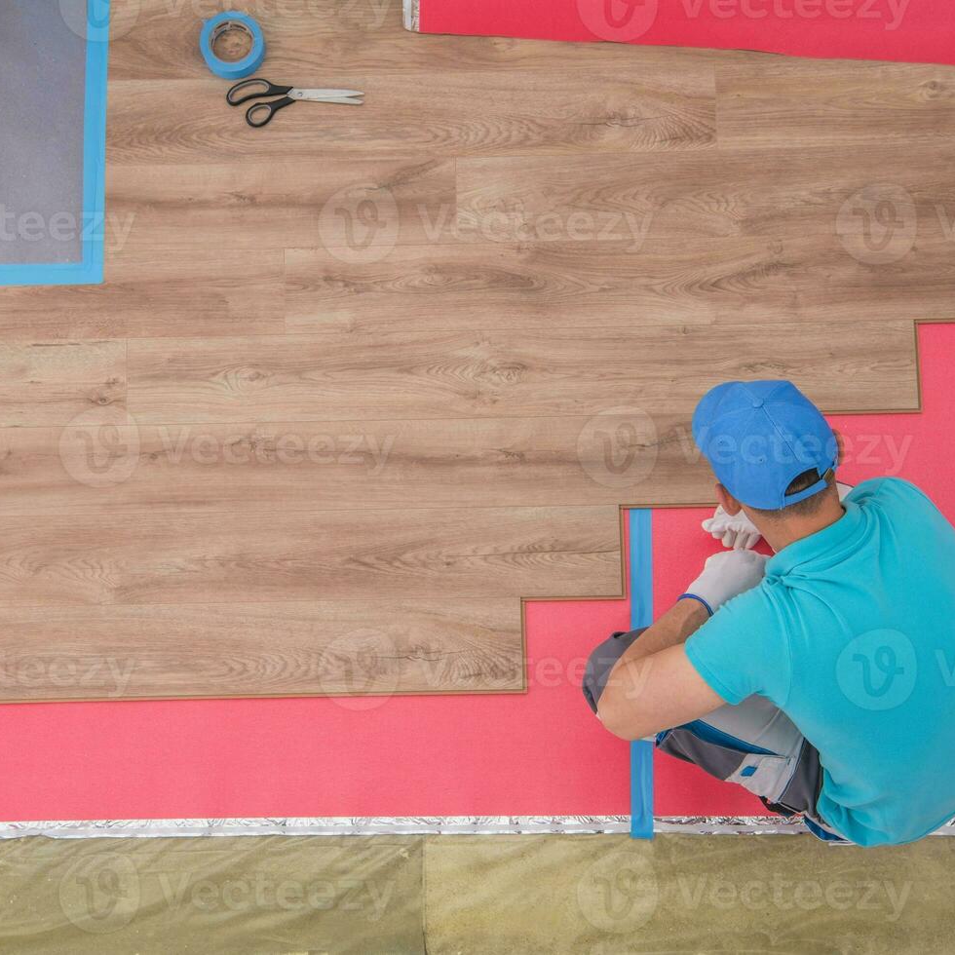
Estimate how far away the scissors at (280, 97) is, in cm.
205.7
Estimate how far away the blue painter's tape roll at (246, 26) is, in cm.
204.5
